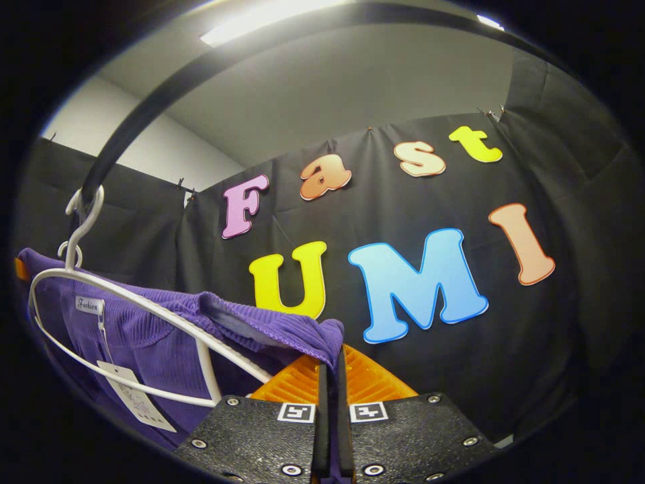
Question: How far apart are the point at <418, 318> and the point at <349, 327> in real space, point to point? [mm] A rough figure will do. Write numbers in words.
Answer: One hundred seventy-two millimetres

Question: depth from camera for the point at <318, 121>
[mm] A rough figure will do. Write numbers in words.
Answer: One thousand nine hundred twenty-two millimetres

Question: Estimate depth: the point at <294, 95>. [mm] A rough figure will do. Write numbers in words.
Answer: One thousand five hundred fifty-three millimetres

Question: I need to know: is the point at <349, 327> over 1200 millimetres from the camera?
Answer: No

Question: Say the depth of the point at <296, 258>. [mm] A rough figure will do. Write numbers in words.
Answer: Six hundred eighty-three millimetres

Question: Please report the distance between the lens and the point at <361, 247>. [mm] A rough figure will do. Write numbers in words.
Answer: Five hundred ninety-nine millimetres

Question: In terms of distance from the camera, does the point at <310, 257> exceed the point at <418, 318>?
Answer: Yes

